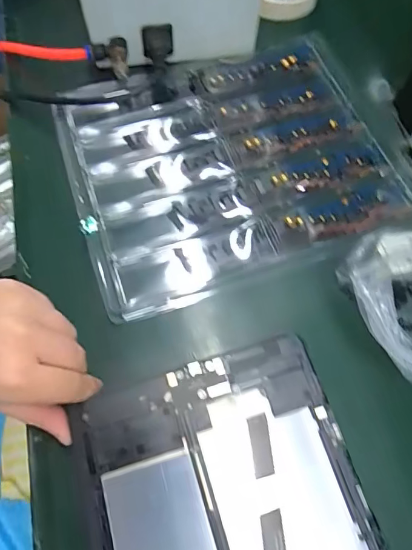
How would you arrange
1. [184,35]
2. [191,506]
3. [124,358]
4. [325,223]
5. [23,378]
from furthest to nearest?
[184,35], [325,223], [124,358], [191,506], [23,378]

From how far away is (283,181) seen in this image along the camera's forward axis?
14.29 inches

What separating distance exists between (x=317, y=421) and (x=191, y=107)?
0.926ft

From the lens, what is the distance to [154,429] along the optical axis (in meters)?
0.266

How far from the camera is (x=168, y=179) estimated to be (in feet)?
1.164

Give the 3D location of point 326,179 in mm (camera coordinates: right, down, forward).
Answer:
(104, -83, 365)

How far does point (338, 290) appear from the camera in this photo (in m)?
0.333

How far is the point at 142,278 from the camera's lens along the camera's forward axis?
1.067ft

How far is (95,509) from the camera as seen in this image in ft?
0.837

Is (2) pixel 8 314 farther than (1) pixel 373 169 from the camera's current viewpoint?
No

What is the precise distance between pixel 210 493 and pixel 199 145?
0.264 metres

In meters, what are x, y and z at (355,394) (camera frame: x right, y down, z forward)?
(0.218, 0.173, 0.643)

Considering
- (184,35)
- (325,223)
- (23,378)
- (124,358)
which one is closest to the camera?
(23,378)

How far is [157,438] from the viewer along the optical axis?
26.4 centimetres

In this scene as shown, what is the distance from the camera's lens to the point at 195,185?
35.4 centimetres

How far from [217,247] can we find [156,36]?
0.673ft

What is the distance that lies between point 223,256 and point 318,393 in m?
0.120

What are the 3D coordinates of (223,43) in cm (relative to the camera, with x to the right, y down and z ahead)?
(1.7, -22.7, 40.4)

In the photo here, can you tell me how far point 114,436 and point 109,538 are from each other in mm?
53

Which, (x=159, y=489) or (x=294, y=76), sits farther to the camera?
(x=294, y=76)

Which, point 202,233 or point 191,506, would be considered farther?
point 202,233

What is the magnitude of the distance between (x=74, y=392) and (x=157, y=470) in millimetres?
68

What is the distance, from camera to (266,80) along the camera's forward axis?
40.1 centimetres
